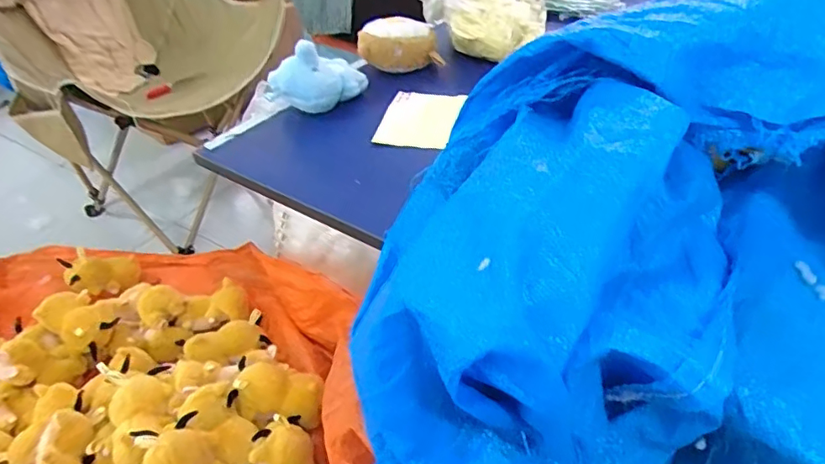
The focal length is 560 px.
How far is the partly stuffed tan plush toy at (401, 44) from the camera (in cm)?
75.7
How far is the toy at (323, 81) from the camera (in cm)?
69.5
